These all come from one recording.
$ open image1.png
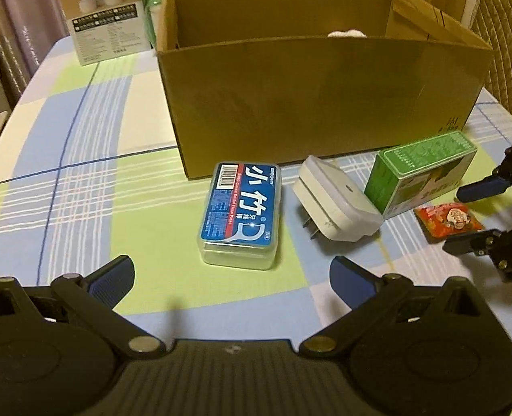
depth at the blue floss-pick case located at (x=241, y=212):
21.6 centimeters
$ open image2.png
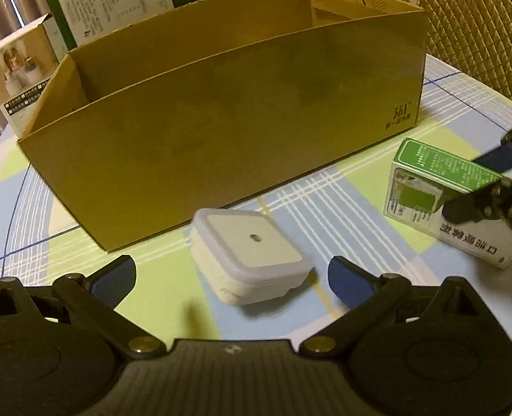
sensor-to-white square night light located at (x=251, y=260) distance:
16.2 centimeters
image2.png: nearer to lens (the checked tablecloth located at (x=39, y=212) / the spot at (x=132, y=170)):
the spot at (x=132, y=170)
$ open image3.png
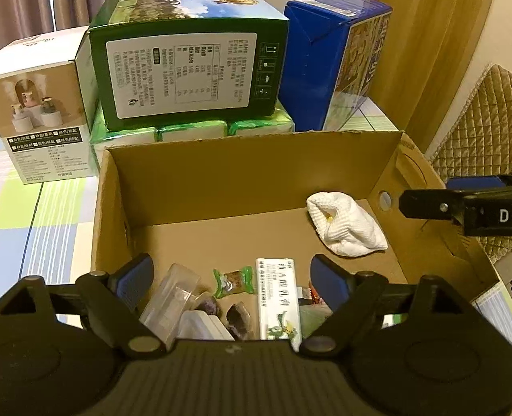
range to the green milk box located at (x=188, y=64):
27.3 centimeters
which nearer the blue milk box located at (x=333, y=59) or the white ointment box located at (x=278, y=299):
the white ointment box
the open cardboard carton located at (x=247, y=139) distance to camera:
28.1 centimeters
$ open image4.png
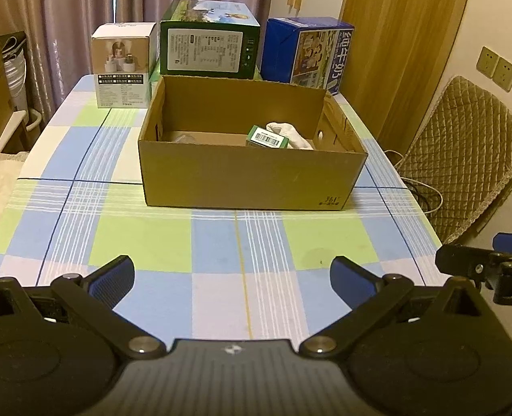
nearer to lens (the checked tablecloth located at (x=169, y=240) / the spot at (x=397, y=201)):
the checked tablecloth located at (x=169, y=240)
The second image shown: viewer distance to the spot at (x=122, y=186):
19.8 centimeters
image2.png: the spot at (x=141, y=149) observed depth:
18.3 centimeters
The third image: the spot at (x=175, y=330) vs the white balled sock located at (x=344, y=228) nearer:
the spot at (x=175, y=330)
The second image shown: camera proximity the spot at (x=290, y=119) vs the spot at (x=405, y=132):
the spot at (x=290, y=119)
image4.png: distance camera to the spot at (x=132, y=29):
53.6 centimeters
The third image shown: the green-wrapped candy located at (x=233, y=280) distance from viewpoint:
31.2 centimeters
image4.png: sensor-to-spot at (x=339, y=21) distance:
69.6 centimeters
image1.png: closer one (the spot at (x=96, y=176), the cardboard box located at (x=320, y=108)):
the cardboard box located at (x=320, y=108)
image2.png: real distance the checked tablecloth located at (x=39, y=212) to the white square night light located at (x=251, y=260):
28.5 centimeters
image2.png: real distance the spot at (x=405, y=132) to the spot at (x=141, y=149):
25.8 centimeters
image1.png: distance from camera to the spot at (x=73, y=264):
21.7 centimeters
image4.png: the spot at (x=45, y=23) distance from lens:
109.7 centimeters
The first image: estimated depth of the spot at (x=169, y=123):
32.2 centimeters
